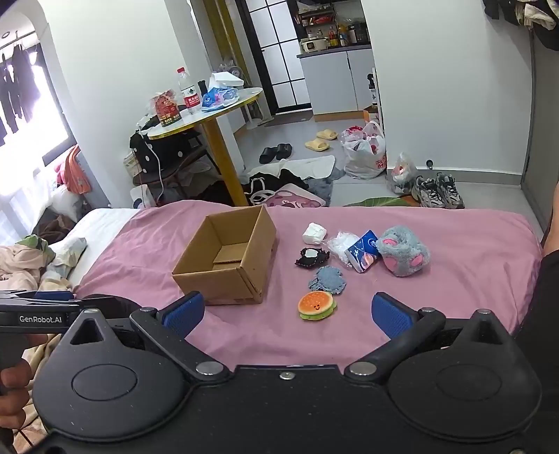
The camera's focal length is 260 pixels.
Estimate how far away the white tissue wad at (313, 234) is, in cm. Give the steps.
True span ~ 4.8 cm
Endpoints: (308, 244), (320, 225)
Span in pixels = sqrt((320 - 308)**2 + (244 - 225)**2) = 22 px
Distance = focal length * true span / span in pixels = 260 * 4.8 / 22 = 56.7 cm
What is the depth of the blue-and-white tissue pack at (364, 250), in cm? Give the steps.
True span ~ 5.3 cm
Endpoints: (356, 241), (374, 262)
Span in pixels = sqrt((374 - 356)**2 + (262 - 241)**2) = 28 px
Distance = focal length * true span / span in pixels = 260 * 5.3 / 28 = 49.2 cm
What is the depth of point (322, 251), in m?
0.524
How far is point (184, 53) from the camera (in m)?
1.328
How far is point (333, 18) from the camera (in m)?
2.038
